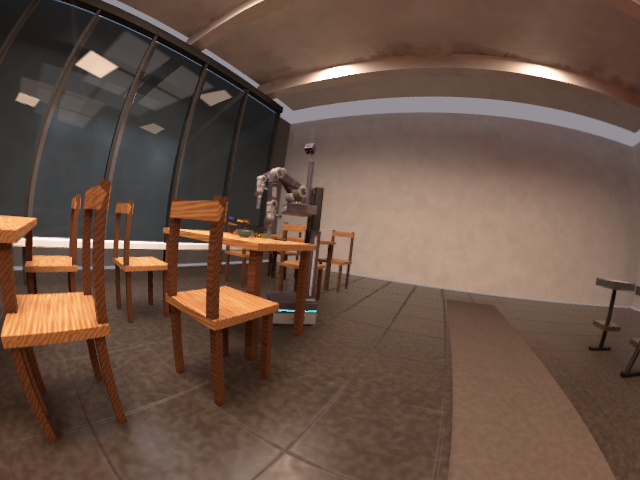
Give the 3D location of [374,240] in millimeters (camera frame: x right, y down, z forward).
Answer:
(1292, 12, 5697)

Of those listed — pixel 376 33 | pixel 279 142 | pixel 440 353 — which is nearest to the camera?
pixel 440 353

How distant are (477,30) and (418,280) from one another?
5.01m

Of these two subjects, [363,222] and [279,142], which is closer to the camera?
[363,222]

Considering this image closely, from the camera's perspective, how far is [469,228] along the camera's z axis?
183.77 inches

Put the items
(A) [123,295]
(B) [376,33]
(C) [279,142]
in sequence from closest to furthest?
(A) [123,295]
(B) [376,33]
(C) [279,142]

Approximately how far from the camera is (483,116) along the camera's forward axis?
4.42 metres

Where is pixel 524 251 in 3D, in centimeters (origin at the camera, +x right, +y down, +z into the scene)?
(446.8, 25.1, 402.7)

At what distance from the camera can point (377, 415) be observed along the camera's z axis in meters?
0.99

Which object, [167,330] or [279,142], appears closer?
[167,330]

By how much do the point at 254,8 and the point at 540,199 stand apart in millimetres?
6371

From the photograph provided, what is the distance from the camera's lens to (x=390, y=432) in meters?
0.85

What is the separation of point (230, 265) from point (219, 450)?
4.69 metres

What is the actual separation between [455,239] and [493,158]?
83.84 inches

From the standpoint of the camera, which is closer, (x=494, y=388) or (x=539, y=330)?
(x=494, y=388)

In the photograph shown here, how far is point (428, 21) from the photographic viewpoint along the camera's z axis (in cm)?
221.6

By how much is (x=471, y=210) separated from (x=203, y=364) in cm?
547.7

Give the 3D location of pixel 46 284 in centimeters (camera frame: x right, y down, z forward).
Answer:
(-310.5, 50.5, 147.0)

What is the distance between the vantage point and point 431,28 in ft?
7.67

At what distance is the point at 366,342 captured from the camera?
1.94 metres

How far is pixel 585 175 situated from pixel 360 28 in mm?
5925

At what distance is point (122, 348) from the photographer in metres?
1.12

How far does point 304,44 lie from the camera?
10.483 ft
